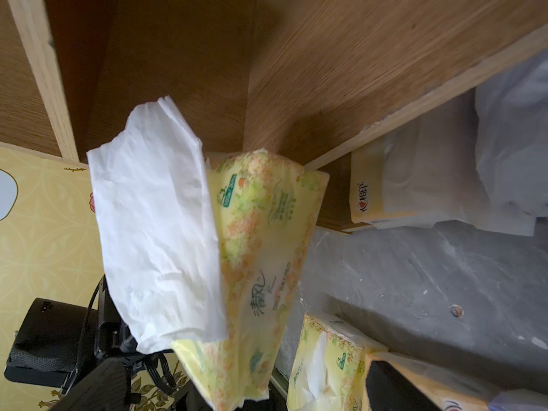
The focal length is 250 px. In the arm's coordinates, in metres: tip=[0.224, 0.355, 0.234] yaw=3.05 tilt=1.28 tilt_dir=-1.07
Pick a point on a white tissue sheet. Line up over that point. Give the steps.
White tissue sheet: pixel (154, 211)
Spot straight below the gripper: (509, 370)
Offset right in the picture: about -0.007 m
Offset up in the picture: about 0.058 m
Picture right, in the arm's axes = (cos(yaw), sin(yaw)) = (cos(3.05), sin(3.05)) = (-0.996, 0.091)
Picture up, in the arm's axes = (-sin(yaw), cos(yaw)) = (-0.091, -0.996)
Move = offset right * picture right + offset up * picture up = -0.007 * (-0.996, 0.091) + 0.058 * (-0.091, -0.996) = (0.002, -0.058) m
New position = tip + move = (0.224, 0.355) + (0.002, -0.058) = (0.226, 0.297) m
Length of the move = sqrt(0.002^2 + (-0.058)^2) = 0.058 m
Lined up before the move (within 0.02 m)? 0.058 >= 0.02, so no
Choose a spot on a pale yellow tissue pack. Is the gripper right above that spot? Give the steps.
Pale yellow tissue pack: pixel (246, 203)
Spot straight below the gripper: (509, 370)
Offset right in the picture: about 0.017 m, after correcting for the viewing angle (in raw pixels, the point is left of the landing spot)
Offset up in the picture: about 0.058 m
Picture right, in the arm's axes = (cos(yaw), sin(yaw)) = (cos(3.05), sin(3.05)) = (-0.996, 0.091)
Picture up, in the arm's axes = (-sin(yaw), cos(yaw)) = (-0.091, -0.996)
Move = offset right * picture right + offset up * picture up = 0.017 * (-0.996, 0.091) + 0.058 * (-0.091, -0.996) = (-0.022, -0.056) m
New position = tip + move = (0.224, 0.355) + (-0.022, -0.056) = (0.202, 0.299) m
Length of the move = sqrt((-0.022)^2 + (-0.056)^2) = 0.060 m
Lined up (within 0.02 m)? 0.060 >= 0.02, so no
